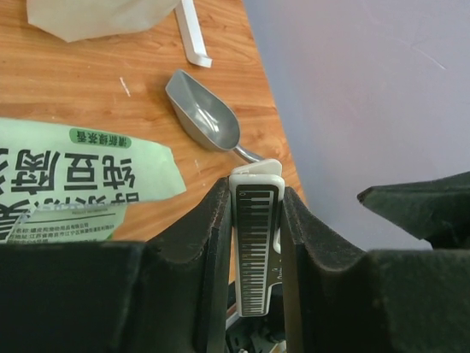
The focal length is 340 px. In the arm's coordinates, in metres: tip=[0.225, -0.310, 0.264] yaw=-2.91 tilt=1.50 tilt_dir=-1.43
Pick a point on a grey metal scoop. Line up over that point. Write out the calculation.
Grey metal scoop: at (212, 124)
Spot straight below the gripper: (21, 268)
Offset right in the image ≈ 0.172 m
Offset up in the image ≈ 0.252 m
Image right, in the arm's axes = (cos(yaw), sin(yaw)) = (cos(-2.91), sin(-2.91)) = (-0.973, -0.230)
Image up, in the arm's axes = (-sin(yaw), cos(yaw)) = (0.230, -0.973)
Move = offset right × image right + offset up × image up = 0.172 × (-0.973, -0.230) + 0.252 × (0.230, -0.973) = (-0.109, -0.285) m
Target = tip + move = (0.225, -0.310) + (-0.109, -0.285) = (0.116, -0.595) m
Distance to move = √((-0.109)² + (-0.285)²) = 0.305 m
Lined up before the move (within 0.02 m)? 0.305 ≥ 0.02, so no
